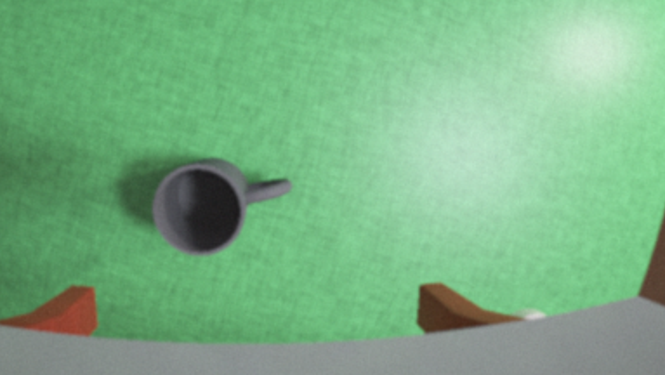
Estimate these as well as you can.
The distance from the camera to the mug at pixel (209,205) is 15.8 inches.
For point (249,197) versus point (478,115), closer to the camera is point (249,197).
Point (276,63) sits 15.7 inches from the camera.
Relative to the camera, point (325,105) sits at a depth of 16.1 inches.
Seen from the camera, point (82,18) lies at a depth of 14.5 inches.
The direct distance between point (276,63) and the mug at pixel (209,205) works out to 5.5 inches.
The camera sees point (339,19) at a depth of 15.8 inches.
